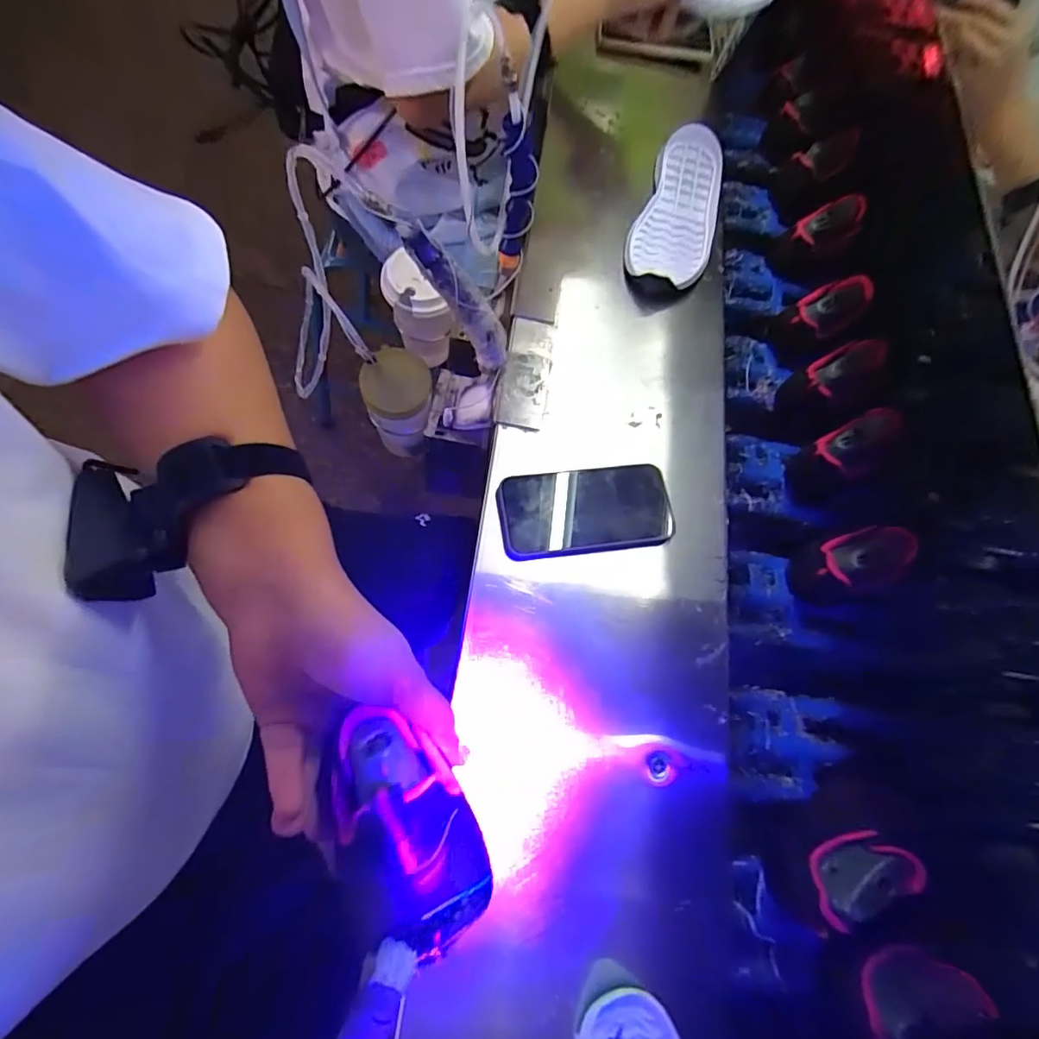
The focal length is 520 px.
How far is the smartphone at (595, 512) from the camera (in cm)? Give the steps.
Edges: (499, 521), (669, 501)
Physical size parallel to the image plane: about 16.2 cm
Size in the image = sqrt((669 - 499)^2 + (521 - 501)^2) = 171 px
Depth = focal length * physical size / size in the image = 520 * 16.2 / 171 = 49.3 cm
